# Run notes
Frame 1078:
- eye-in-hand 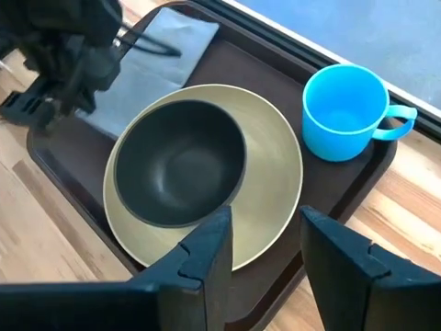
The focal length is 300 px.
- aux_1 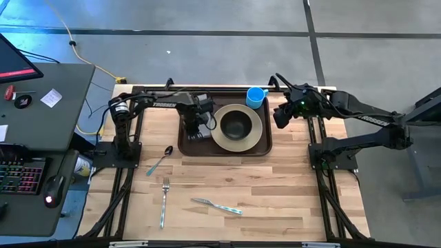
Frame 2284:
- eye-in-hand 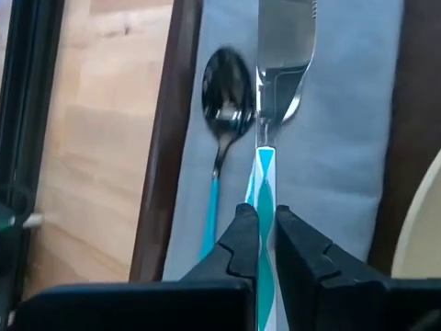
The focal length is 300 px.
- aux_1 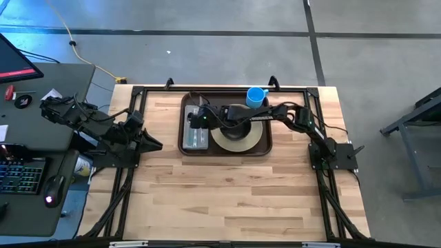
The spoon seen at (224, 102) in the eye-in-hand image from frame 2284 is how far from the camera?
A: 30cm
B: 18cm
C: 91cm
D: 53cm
B
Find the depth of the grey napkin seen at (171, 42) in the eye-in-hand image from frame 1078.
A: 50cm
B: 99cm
A
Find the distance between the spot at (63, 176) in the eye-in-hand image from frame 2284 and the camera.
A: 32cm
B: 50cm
A
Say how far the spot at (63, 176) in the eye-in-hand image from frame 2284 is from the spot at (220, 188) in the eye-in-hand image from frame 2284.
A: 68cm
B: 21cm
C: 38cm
B
